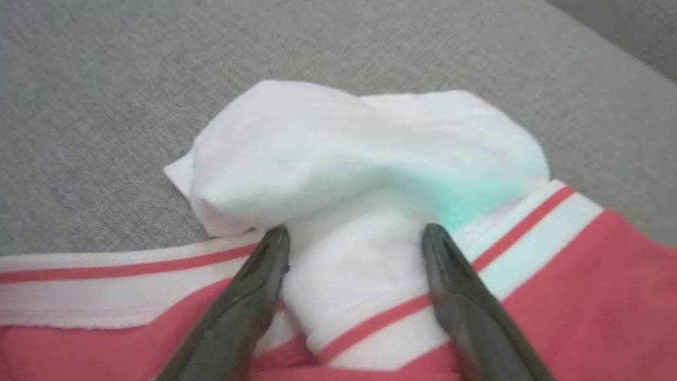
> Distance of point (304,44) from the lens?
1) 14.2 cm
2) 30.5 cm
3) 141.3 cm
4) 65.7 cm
1
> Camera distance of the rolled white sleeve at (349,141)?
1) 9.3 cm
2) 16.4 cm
1
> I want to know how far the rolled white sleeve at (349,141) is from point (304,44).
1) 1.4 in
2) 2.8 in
2
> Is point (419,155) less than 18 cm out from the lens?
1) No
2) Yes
2
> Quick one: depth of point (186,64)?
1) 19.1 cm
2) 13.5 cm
2
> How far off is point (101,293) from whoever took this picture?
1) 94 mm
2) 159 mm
1
